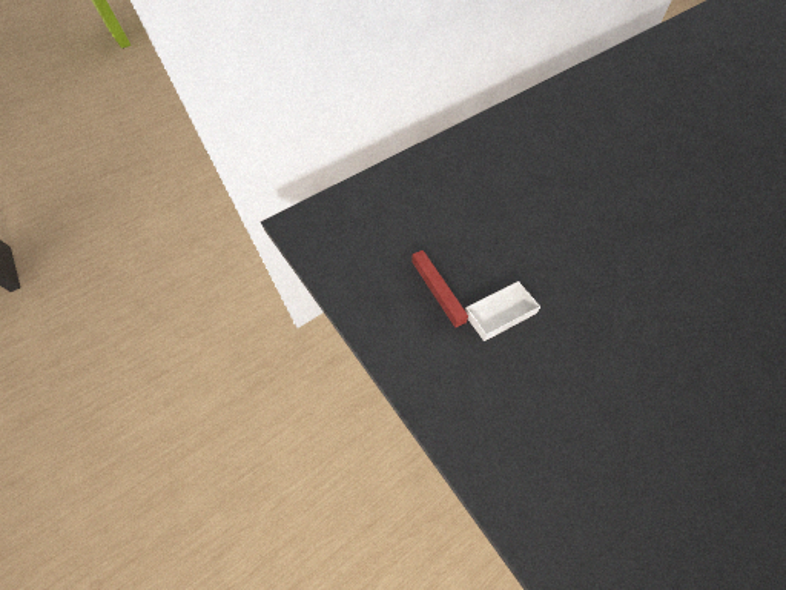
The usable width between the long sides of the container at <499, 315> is 53 mm.
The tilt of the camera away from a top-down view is 32 degrees.
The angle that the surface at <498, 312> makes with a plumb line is 90 degrees.
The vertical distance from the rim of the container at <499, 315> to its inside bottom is 20 mm.
